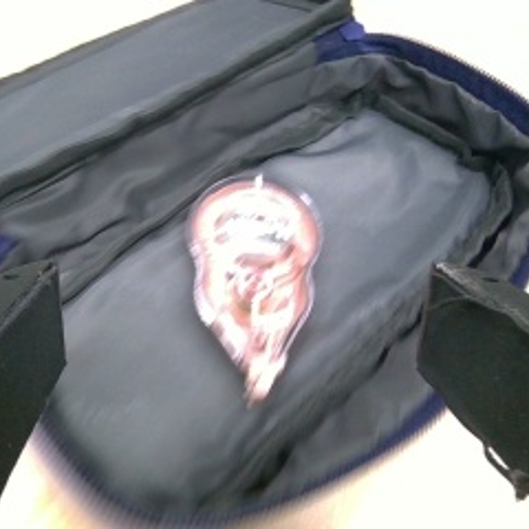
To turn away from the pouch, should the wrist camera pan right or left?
Right

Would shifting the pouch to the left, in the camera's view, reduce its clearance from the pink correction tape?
No

